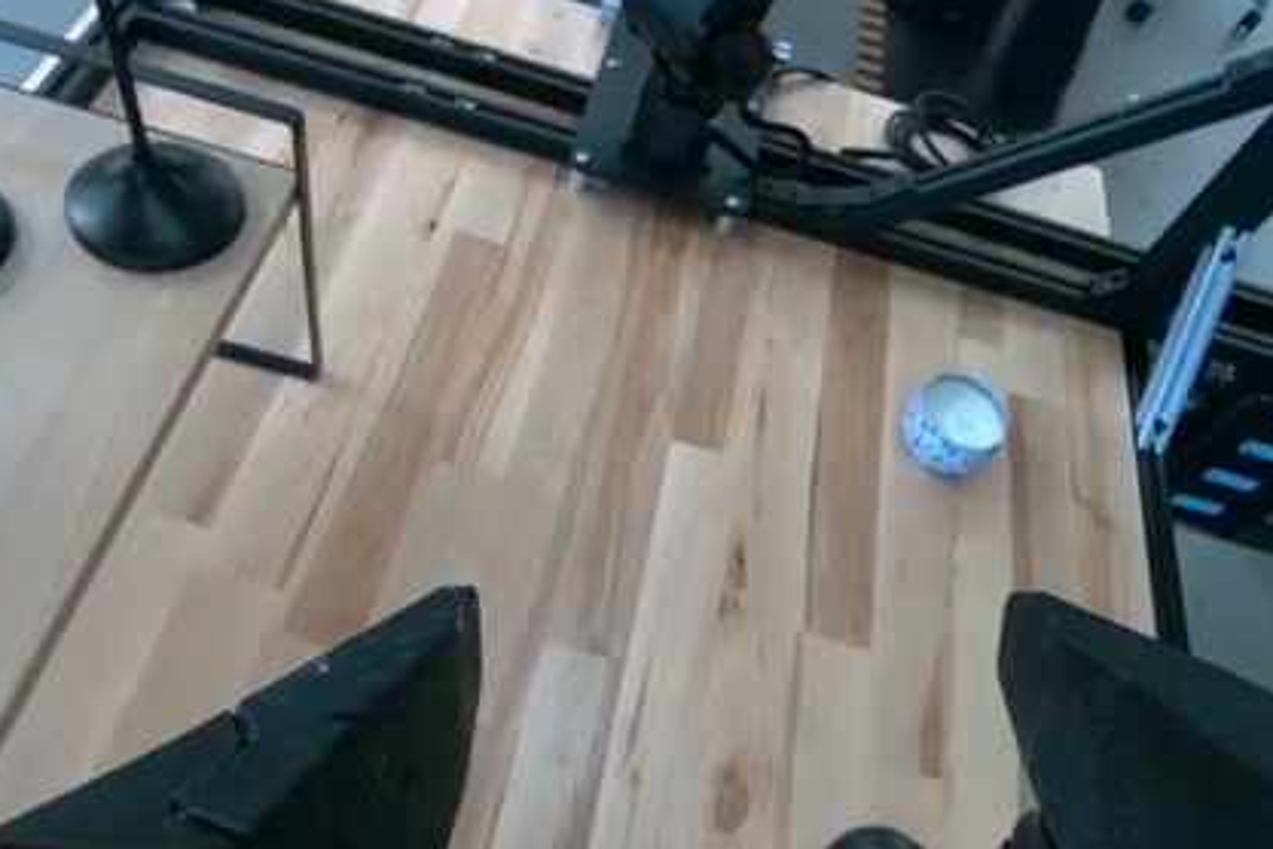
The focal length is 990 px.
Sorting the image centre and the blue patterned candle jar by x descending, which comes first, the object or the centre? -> the object
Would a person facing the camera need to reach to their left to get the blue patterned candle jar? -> yes
